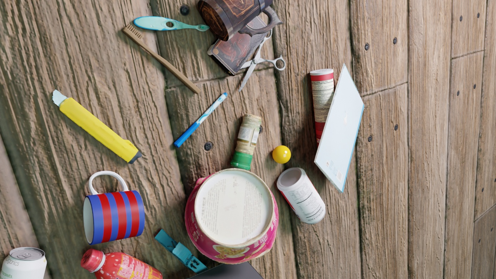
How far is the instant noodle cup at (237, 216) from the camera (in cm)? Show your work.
Edge pixels: (231, 168), (231, 264)
Actual span across the line of sight: about 17.2 cm
Apparent span = 264 - 168 = 96 px
Focal length: about 360 px
Distance = focal length * actual span / apparent span = 360 * 17.2 / 96 = 64.5 cm
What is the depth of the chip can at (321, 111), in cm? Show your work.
Edge pixels: (311, 71), (318, 144)
Actual span across the line of sight: about 17.2 cm
Apparent span = sqrt((318 - 311)^2 + (144 - 71)^2) = 73 px
Distance = focal length * actual span / apparent span = 360 * 17.2 / 73 = 84.8 cm
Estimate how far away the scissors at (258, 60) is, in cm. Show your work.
Edge pixels: (239, 87), (286, 64)
Actual span across the line of sight: about 10.6 cm
Apparent span = sqrt((286 - 239)^2 + (87 - 64)^2) = 52 px
Distance = focal length * actual span / apparent span = 360 * 10.6 / 52 = 73.4 cm
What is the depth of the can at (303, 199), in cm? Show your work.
Edge pixels: (285, 170), (317, 222)
Actual span across the line of sight: about 14.1 cm
Apparent span = sqrt((317 - 285)^2 + (222 - 170)^2) = 61 px
Distance = focal length * actual span / apparent span = 360 * 14.1 / 61 = 83.2 cm
